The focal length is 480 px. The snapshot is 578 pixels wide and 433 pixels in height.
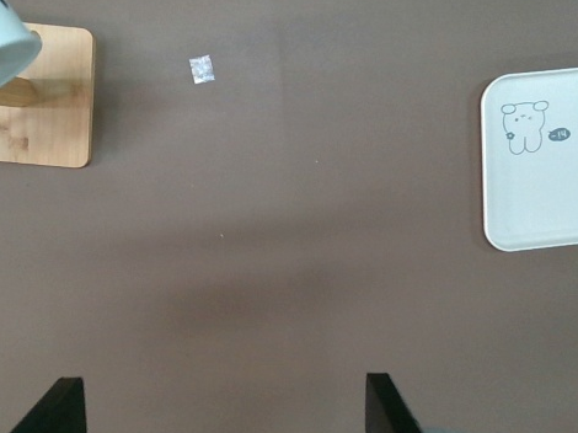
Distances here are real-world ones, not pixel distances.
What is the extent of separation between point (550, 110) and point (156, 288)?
536 mm

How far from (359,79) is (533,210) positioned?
0.28m

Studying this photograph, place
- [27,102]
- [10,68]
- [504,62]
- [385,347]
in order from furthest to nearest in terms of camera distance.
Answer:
[385,347] → [504,62] → [27,102] → [10,68]

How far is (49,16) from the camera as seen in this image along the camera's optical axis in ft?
1.71

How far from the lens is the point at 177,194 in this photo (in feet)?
1.88

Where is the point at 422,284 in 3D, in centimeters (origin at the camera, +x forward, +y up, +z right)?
(62.8, -8.8, 17.1)

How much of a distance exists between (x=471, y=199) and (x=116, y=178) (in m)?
0.44

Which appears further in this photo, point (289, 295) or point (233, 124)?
point (289, 295)

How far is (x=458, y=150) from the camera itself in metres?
0.60

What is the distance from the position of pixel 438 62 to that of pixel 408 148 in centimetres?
10.8

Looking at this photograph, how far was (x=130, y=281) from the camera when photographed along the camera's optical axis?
1.924 feet

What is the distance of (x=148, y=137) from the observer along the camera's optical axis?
558 millimetres

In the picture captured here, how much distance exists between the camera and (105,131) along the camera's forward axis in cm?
55.1

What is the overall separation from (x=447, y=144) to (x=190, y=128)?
0.32 meters

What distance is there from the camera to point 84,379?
60.3 cm

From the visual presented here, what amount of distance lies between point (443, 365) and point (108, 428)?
1.482 ft

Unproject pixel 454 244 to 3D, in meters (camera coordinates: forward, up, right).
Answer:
(0.622, -0.035, 0.210)

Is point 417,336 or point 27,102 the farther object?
point 417,336

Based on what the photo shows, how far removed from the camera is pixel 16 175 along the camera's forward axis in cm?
54.9

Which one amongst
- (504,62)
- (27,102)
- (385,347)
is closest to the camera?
(27,102)

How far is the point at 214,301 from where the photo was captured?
603 mm

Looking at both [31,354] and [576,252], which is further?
[576,252]

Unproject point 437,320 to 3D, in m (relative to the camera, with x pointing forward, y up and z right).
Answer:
(0.639, -0.136, 0.193)
